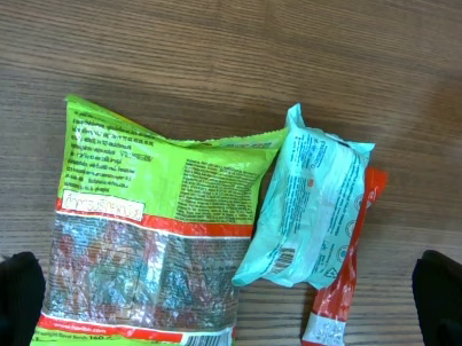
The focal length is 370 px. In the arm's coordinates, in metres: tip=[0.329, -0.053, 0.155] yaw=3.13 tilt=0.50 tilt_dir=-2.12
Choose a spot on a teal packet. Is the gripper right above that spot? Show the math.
Teal packet: pixel (296, 253)
Where the gripper would land: (169, 187)
Offset right in the image ≈ 0.084 m
Offset up in the image ≈ -0.047 m
Image right, in the arm's axes = (cos(yaw), sin(yaw)) = (cos(3.13), sin(3.13)) = (-1.000, 0.012)
Image up, in the arm's axes = (-sin(yaw), cos(yaw)) = (-0.012, -1.000)
Move = offset right * image right + offset up * image up = 0.084 * (-1.000, 0.012) + (-0.047) * (-0.012, -1.000) = (-0.083, 0.048) m
Goal = tip + move = (0.329, -0.053) + (-0.083, 0.048) = (0.246, -0.005) m
Distance to move = sqrt((-0.083)^2 + 0.048^2) = 0.096 m
Lined up (within 0.02 m)? 0.096 >= 0.02, so no
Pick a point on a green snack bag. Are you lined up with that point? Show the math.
Green snack bag: pixel (156, 202)
Where the gripper would land: (169, 187)
Offset right in the image ≈ -0.008 m
Offset up in the image ≈ -0.009 m
Image right, in the arm's axes = (cos(yaw), sin(yaw)) = (cos(3.13), sin(3.13)) = (-1.000, 0.012)
Image up, in the arm's axes = (-sin(yaw), cos(yaw)) = (-0.012, -1.000)
Move = offset right * image right + offset up * image up = -0.008 * (-1.000, 0.012) + (-0.009) * (-0.012, -1.000) = (0.008, 0.009) m
Goal = tip + move = (0.329, -0.053) + (0.008, 0.009) = (0.337, -0.044) m
Distance to move = sqrt(0.008^2 + 0.009^2) = 0.012 m
Lined up (within 0.02 m)? 0.012 < 0.02, so yes
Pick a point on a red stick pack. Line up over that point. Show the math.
Red stick pack: pixel (333, 304)
Where the gripper would land: (169, 187)
Offset right in the image ≈ 0.126 m
Offset up in the image ≈ -0.097 m
Image right, in the arm's axes = (cos(yaw), sin(yaw)) = (cos(3.13), sin(3.13)) = (-1.000, 0.012)
Image up, in the arm's axes = (-sin(yaw), cos(yaw)) = (-0.012, -1.000)
Move = offset right * image right + offset up * image up = 0.126 * (-1.000, 0.012) + (-0.097) * (-0.012, -1.000) = (-0.125, 0.099) m
Goal = tip + move = (0.329, -0.053) + (-0.125, 0.099) = (0.204, 0.046) m
Distance to move = sqrt((-0.125)^2 + 0.099^2) = 0.159 m
Already lined up (within 0.02 m)? 0.159 >= 0.02, so no
